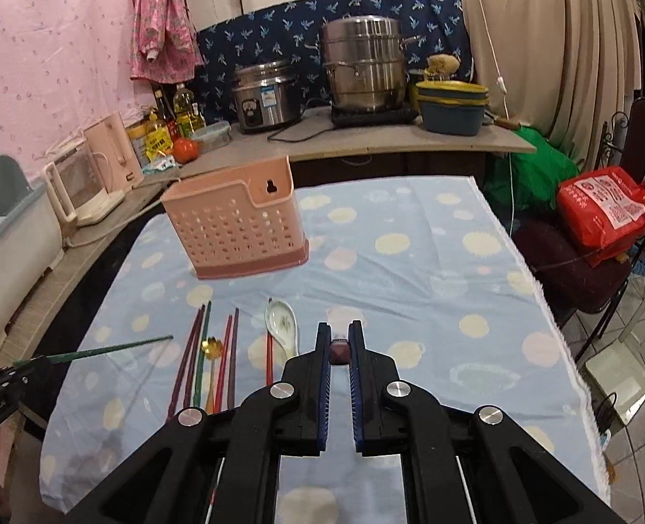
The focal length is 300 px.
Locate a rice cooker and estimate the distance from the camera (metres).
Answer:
(265, 98), 0.915 metres

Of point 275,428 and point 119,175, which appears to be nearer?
point 275,428

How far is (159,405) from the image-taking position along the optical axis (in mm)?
278

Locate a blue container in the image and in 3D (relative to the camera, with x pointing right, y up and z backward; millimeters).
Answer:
(452, 110), at (346, 413, -675)

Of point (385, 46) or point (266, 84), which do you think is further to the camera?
point (266, 84)

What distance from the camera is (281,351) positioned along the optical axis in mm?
319

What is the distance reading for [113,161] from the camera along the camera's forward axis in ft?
2.179

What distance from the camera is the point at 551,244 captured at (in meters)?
0.734

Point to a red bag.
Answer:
[608, 208]

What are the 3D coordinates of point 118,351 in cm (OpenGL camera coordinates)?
(-30.2, -13.1, -34.7)

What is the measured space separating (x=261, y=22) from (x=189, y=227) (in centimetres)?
109.8

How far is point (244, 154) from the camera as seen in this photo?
0.840 m

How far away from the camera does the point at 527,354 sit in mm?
249

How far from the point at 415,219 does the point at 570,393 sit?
356 mm

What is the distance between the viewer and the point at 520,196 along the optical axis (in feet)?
2.622

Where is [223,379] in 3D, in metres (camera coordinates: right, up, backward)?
(-0.111, -0.129, -0.300)

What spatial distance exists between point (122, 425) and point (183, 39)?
1.338 metres

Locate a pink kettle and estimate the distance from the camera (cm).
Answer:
(109, 158), 65.0 cm

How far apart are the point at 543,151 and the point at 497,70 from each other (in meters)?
0.346

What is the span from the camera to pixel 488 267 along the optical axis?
0.358m

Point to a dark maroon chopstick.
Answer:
[339,352]

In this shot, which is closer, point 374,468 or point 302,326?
point 374,468
